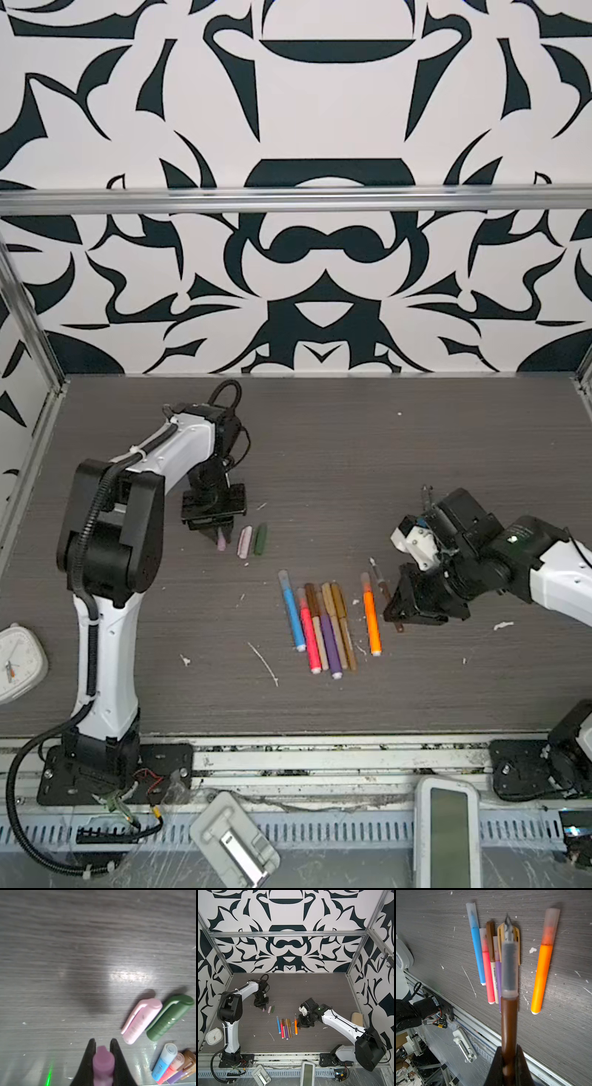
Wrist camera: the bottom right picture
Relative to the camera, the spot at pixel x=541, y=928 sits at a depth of 13.5 centimetres.
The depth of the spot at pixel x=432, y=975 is 41.3 centimetres.
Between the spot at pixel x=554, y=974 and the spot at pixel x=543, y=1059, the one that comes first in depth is the spot at pixel x=554, y=974.
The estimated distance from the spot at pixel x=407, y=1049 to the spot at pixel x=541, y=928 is 143.9 centimetres.
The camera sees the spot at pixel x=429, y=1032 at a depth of 70.1 centimetres.
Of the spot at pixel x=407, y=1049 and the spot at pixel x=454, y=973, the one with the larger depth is the spot at pixel x=407, y=1049.
